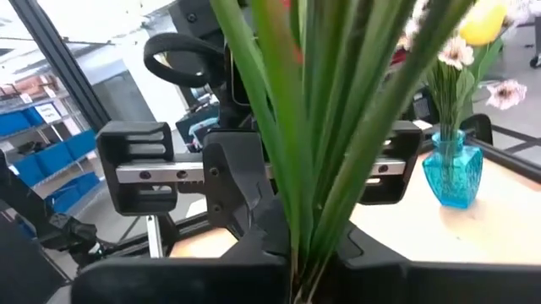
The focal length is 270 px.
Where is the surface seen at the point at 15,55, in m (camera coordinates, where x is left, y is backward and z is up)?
(3.209, -3.402, 1.238)

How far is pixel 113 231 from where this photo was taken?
3129 millimetres

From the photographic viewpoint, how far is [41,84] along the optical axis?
3.548 meters

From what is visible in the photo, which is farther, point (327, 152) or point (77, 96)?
point (77, 96)

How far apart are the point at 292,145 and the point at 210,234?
0.654m

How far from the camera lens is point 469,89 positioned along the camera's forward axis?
335 millimetres

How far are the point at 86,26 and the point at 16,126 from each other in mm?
1949

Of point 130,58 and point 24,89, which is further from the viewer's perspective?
point 130,58

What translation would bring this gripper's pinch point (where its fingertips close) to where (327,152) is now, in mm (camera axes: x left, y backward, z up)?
(-4, 38, 19)

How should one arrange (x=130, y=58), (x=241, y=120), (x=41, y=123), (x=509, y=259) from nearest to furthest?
(x=241, y=120) → (x=509, y=259) → (x=41, y=123) → (x=130, y=58)

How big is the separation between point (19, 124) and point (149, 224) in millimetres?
3535

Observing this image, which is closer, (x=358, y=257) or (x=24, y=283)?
(x=358, y=257)

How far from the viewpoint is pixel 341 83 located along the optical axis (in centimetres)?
6.5

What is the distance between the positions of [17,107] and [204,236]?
12.265 ft

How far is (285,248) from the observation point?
6.2 cm

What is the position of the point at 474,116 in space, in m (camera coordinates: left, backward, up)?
(-0.467, -0.623, 0.085)

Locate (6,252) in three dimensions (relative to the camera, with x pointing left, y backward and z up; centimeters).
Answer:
(213.0, -218.2, -79.4)

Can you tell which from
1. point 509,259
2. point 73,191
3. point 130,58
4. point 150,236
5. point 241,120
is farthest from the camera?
point 130,58

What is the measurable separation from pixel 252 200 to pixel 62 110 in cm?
452.9

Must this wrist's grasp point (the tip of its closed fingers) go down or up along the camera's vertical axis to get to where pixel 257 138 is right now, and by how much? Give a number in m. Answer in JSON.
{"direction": "up", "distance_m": 0.027}

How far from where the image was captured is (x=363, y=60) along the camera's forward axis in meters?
0.063

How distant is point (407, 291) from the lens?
0.036m

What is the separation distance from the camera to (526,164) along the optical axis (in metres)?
0.470

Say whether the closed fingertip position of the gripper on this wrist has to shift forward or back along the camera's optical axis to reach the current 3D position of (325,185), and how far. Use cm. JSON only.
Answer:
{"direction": "back", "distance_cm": 3.5}

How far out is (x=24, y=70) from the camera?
342.5cm

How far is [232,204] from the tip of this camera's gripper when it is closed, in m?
0.047

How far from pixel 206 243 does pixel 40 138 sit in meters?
3.927
